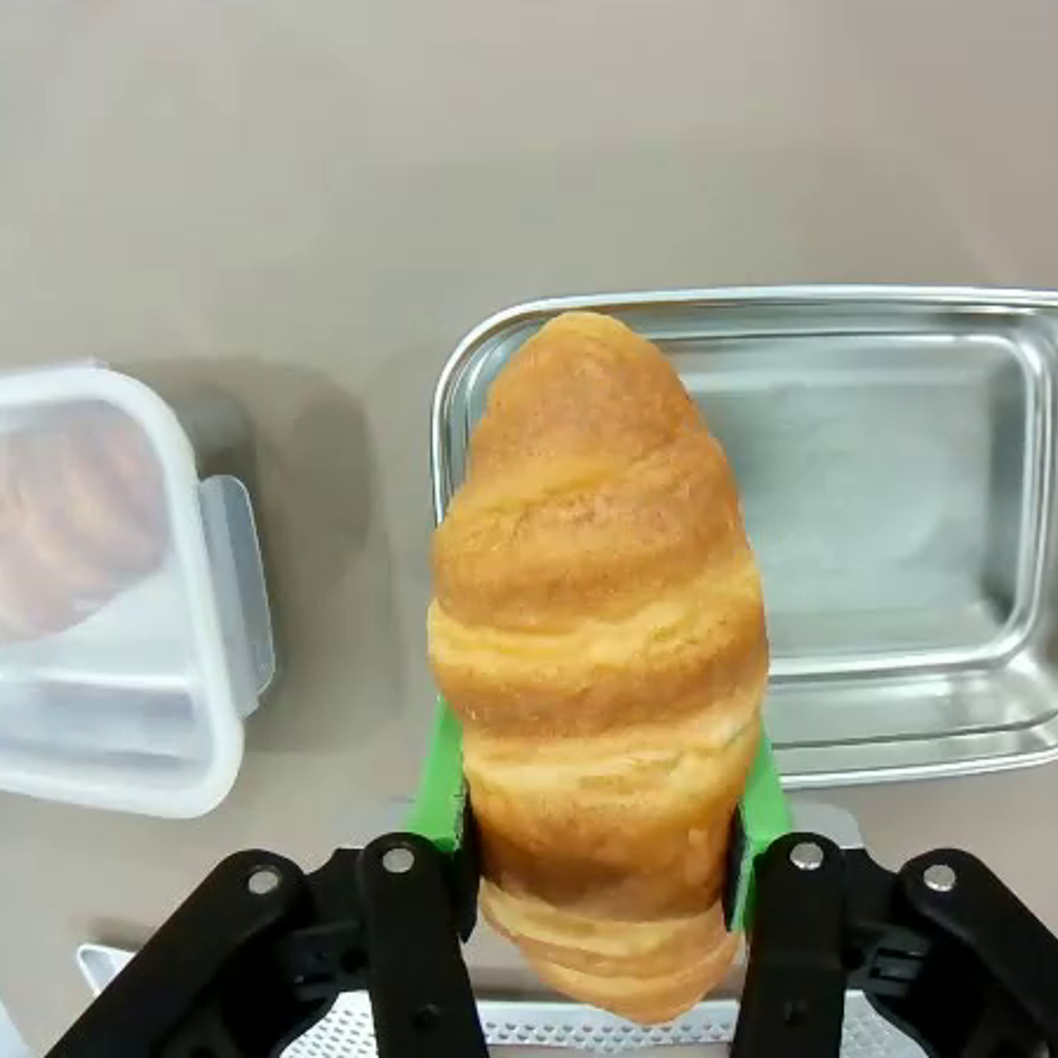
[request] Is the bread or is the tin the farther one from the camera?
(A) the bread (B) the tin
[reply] (B)
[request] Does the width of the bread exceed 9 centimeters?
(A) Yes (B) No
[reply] (B)
